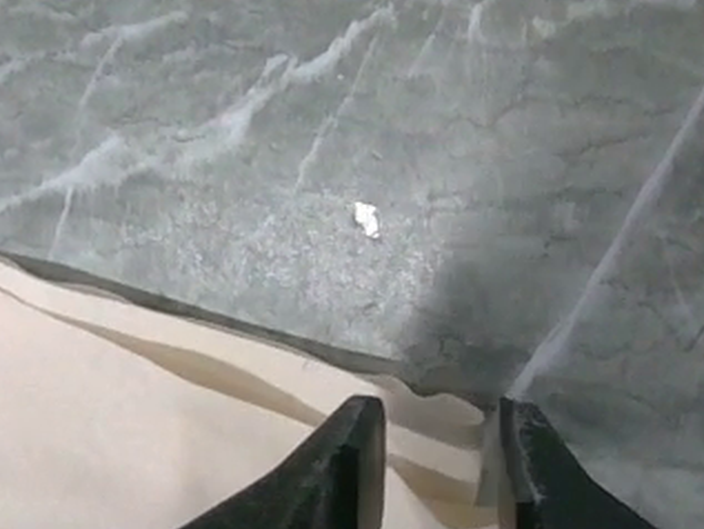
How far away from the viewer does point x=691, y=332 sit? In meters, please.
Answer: Looks like 0.135 meters.
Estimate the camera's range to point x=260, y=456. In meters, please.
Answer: About 0.175 meters from the camera.
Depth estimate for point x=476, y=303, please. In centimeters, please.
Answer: 14.7 centimeters or so.
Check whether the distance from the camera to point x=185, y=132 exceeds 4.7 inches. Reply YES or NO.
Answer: YES
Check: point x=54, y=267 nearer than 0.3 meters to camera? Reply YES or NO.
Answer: YES
